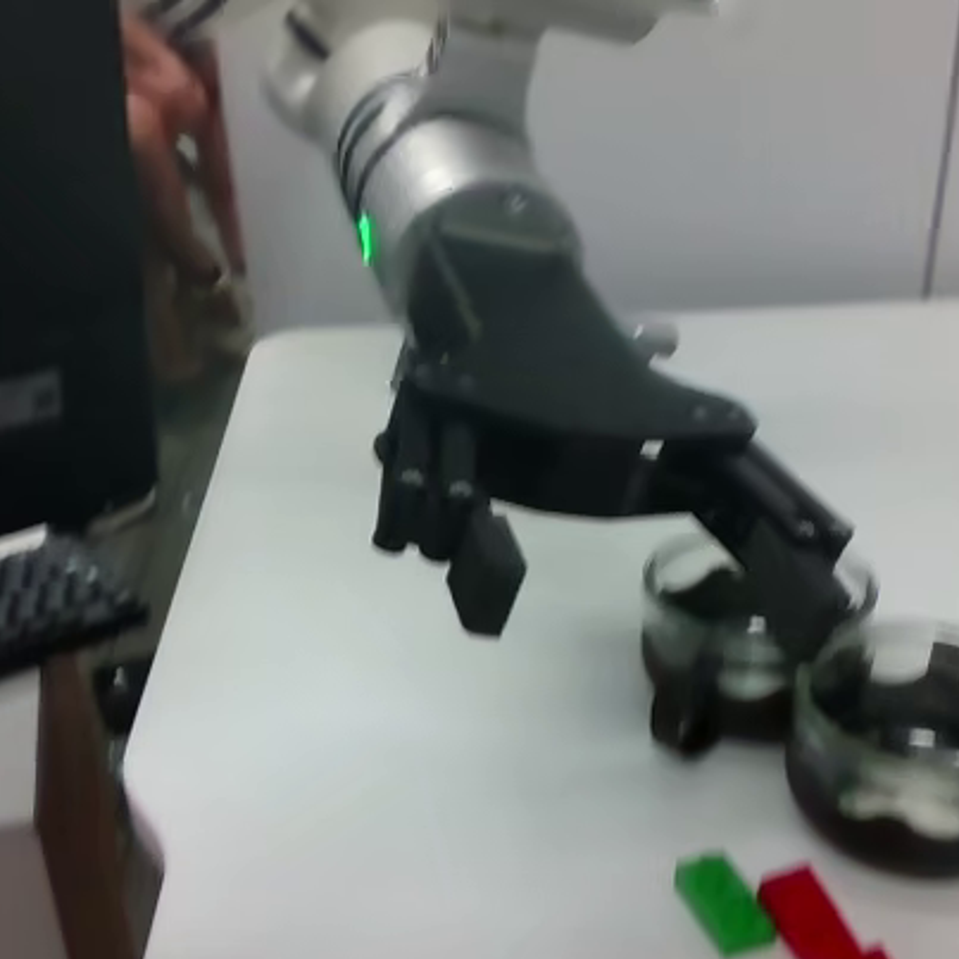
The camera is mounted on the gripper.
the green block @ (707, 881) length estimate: 31 mm
